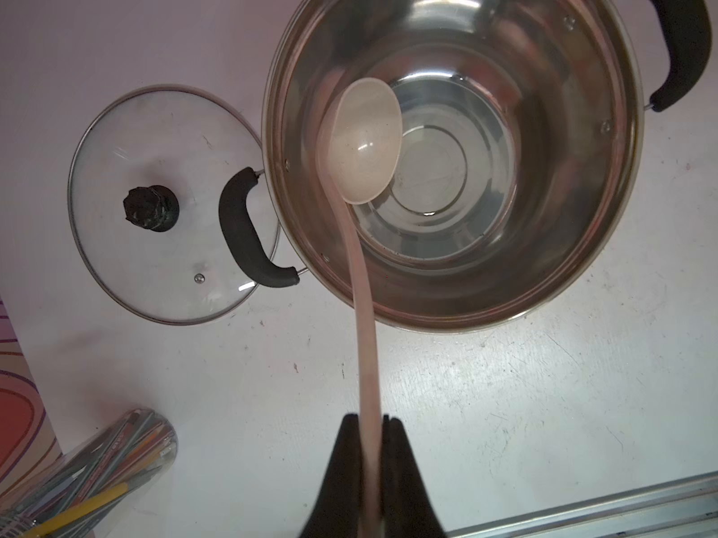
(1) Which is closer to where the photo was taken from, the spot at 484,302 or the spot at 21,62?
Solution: The spot at 484,302, by the look of it.
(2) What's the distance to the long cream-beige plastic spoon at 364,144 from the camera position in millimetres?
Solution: Maybe 244 millimetres.
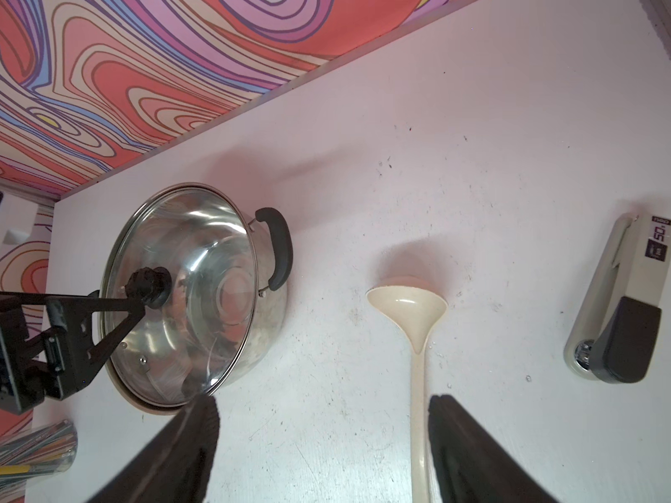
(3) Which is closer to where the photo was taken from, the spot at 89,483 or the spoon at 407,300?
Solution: The spoon at 407,300, by the look of it.
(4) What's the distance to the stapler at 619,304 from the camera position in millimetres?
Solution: Maybe 245 millimetres.
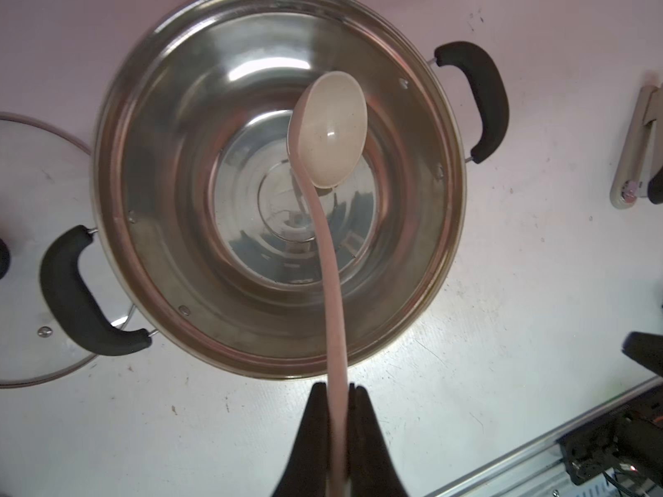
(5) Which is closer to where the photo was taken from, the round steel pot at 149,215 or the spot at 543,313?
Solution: The round steel pot at 149,215, by the look of it.
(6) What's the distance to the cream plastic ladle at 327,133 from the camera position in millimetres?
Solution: Maybe 246 millimetres.
